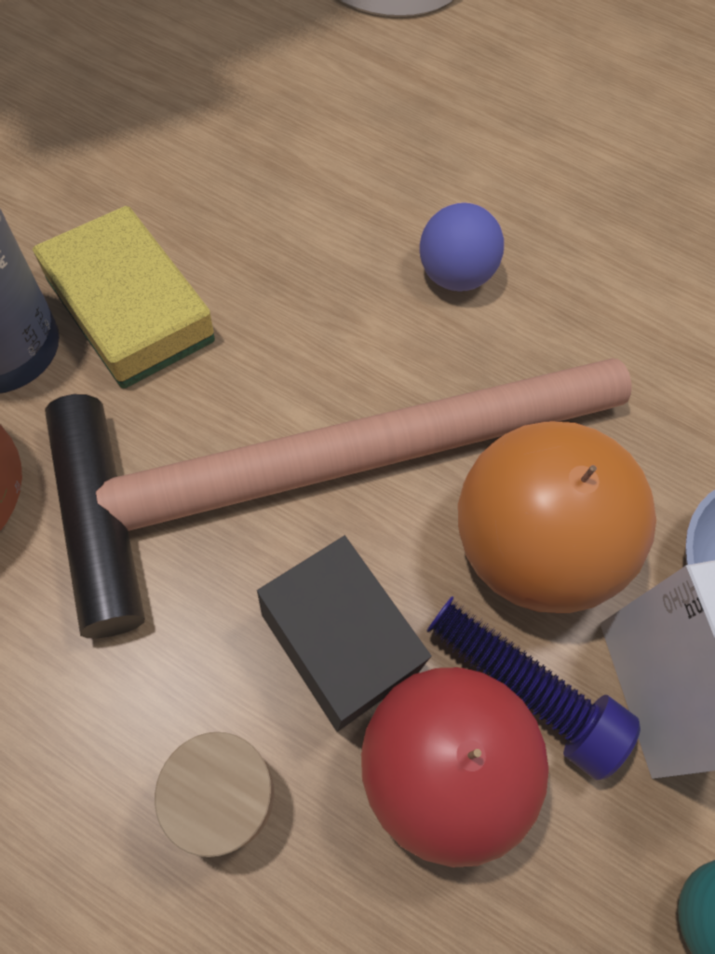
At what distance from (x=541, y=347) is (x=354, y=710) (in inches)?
9.00

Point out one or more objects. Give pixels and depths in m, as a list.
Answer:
- cylinder (213, 795): 0.263 m
- sponge (126, 295): 0.366 m

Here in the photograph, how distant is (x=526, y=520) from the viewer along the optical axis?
28.2 cm

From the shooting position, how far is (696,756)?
0.896 ft

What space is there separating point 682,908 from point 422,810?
0.11 metres

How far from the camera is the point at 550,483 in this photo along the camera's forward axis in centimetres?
28.3

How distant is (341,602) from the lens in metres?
0.29

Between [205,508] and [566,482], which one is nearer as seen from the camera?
[566,482]

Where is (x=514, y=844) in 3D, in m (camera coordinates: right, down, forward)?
(0.055, 0.129, 0.256)

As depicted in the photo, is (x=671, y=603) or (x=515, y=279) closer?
(x=671, y=603)

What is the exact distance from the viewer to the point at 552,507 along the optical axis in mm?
280

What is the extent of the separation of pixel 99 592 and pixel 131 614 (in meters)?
0.02

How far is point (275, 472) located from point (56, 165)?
0.831ft

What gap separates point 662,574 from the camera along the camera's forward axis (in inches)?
13.81

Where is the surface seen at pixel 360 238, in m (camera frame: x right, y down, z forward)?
(0.002, -0.140, 0.428)

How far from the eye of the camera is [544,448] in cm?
29.2

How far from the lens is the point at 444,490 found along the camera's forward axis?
14.25 inches

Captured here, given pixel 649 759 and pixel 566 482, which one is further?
pixel 649 759
